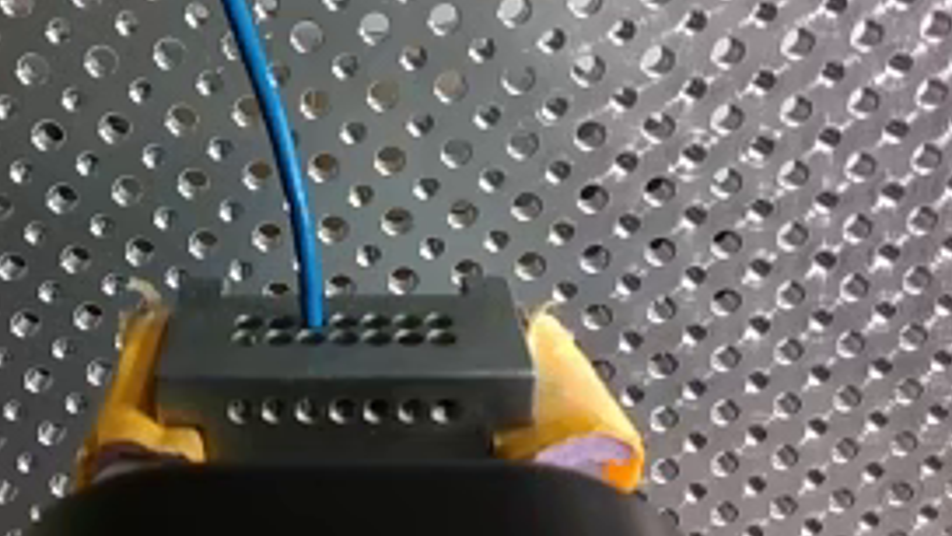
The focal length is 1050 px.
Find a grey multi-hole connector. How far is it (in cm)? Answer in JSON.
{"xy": [386, 387], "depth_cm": 11.3}
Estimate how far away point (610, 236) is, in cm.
32.7
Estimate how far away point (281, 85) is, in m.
0.309
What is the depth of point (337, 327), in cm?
12.3
